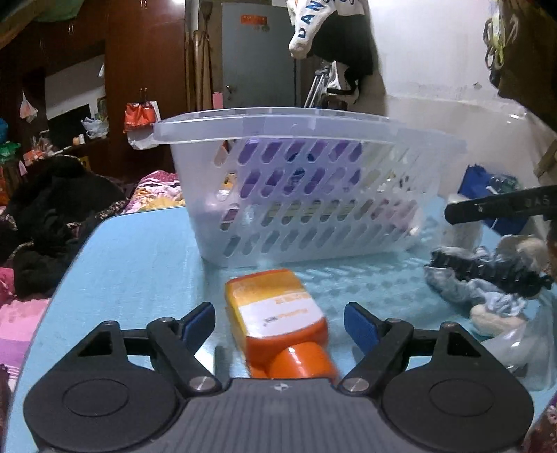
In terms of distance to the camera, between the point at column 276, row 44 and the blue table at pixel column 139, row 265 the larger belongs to the point at column 276, row 44.
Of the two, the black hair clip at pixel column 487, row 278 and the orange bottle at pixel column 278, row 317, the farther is the black hair clip.
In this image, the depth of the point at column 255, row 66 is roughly 2.2 m.
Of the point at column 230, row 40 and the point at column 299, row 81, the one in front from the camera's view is the point at column 230, row 40.
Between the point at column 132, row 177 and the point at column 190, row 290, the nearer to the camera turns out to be the point at column 190, row 290.
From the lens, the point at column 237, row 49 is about 2.0 m away.
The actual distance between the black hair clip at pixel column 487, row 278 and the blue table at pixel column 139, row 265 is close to 0.3 m.
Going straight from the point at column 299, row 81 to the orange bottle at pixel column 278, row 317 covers 2.9 m.
